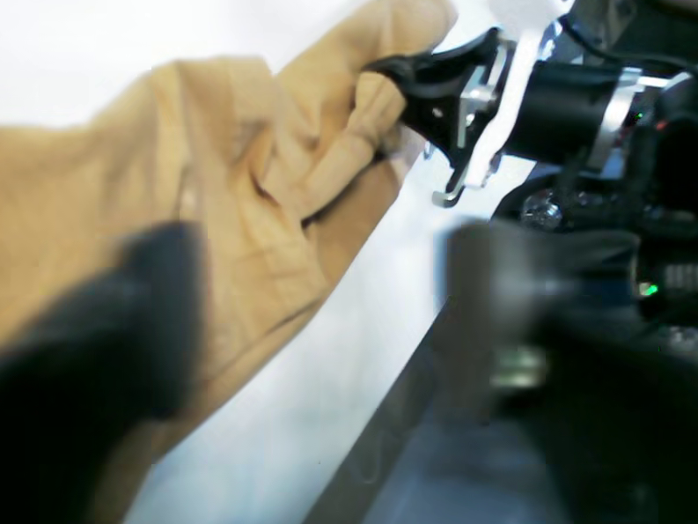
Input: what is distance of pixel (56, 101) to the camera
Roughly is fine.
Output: approximately 18 centimeters
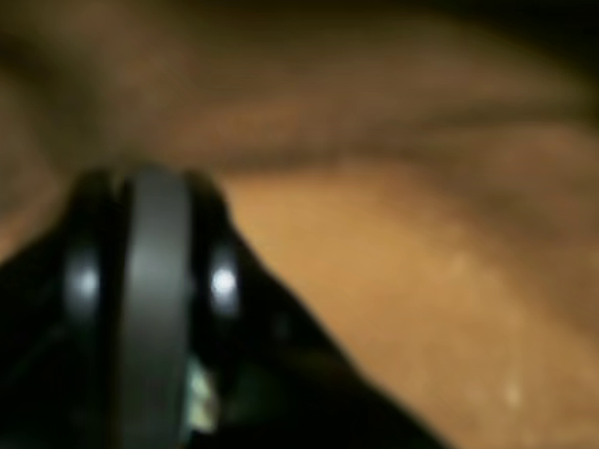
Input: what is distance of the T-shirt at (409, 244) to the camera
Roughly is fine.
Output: approximately 18 centimeters
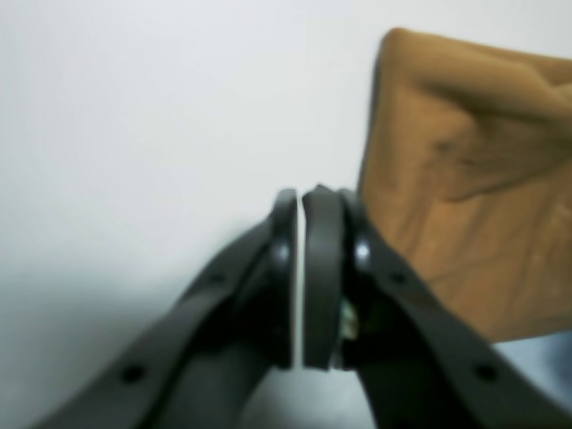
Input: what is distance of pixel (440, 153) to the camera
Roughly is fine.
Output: approximately 15 centimeters
